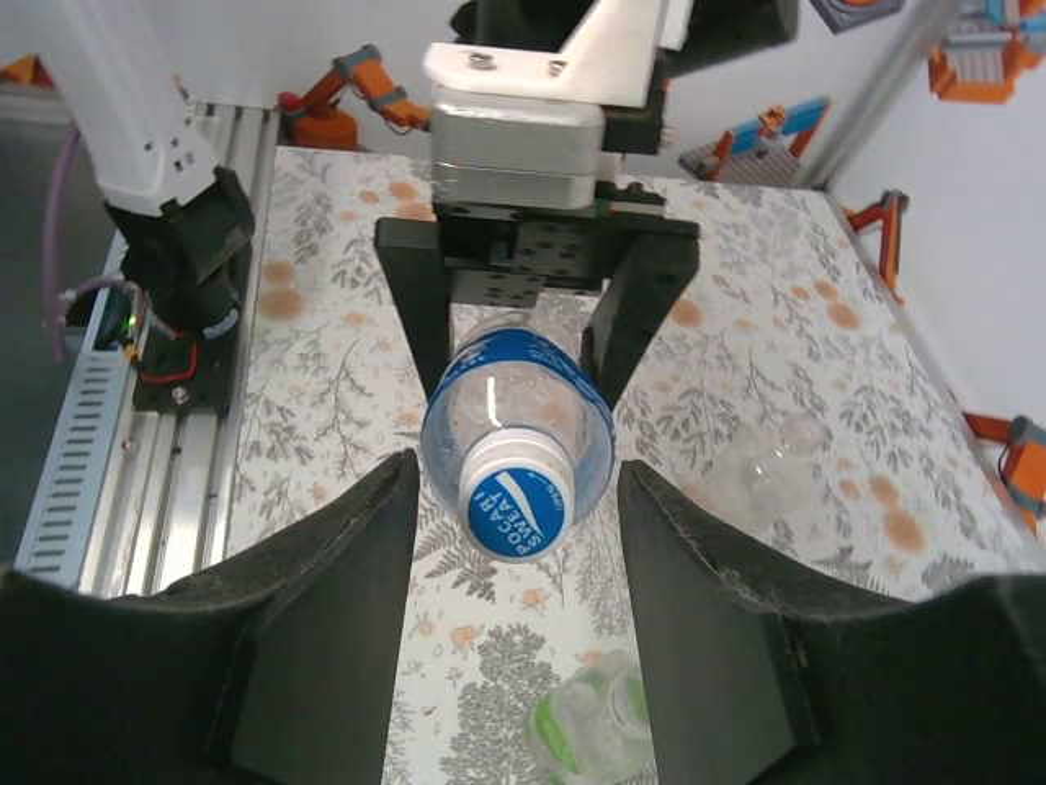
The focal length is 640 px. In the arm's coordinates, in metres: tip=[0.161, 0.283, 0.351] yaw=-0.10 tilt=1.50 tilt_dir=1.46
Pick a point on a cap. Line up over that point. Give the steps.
Cap: pixel (518, 501)
Going straight down, the gripper lands at: (510, 491)
Offset right in the picture ≈ 0.003 m
Offset up in the picture ≈ -0.002 m
Picture right, in the arm's axes = (cos(yaw), sin(yaw)) = (cos(-0.10), sin(-0.10)) = (0.995, -0.100)
Picture up, in the arm's axes = (-sin(yaw), cos(yaw)) = (0.100, 0.995)
Move = offset right × picture right + offset up × picture up = 0.003 × (0.995, -0.100) + (-0.002) × (0.100, 0.995) = (0.003, -0.002) m
Goal = tip + move = (0.161, 0.283) + (0.003, -0.002) = (0.164, 0.281) m
Distance to move = √(0.003² + (-0.002)²) = 0.004 m
Lined up to begin with (within 0.02 m)? 0.004 < 0.02, so yes
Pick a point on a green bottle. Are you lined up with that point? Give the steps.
Green bottle: pixel (592, 720)
Going straight down, the gripper lands at: (510, 491)
Offset right in the picture ≈ 0.083 m
Offset up in the picture ≈ -0.017 m
Picture right, in the arm's axes = (cos(yaw), sin(yaw)) = (cos(-0.10), sin(-0.10)) = (0.995, -0.100)
Picture up, in the arm's axes = (-sin(yaw), cos(yaw)) = (0.100, 0.995)
Move = offset right × picture right + offset up × picture up = 0.083 × (0.995, -0.100) + (-0.017) × (0.100, 0.995) = (0.081, -0.025) m
Goal = tip + move = (0.161, 0.283) + (0.081, -0.025) = (0.242, 0.258) m
Distance to move = √(0.081² + (-0.025)²) = 0.085 m
Lined up (within 0.02 m)? 0.085 ≥ 0.02, so no
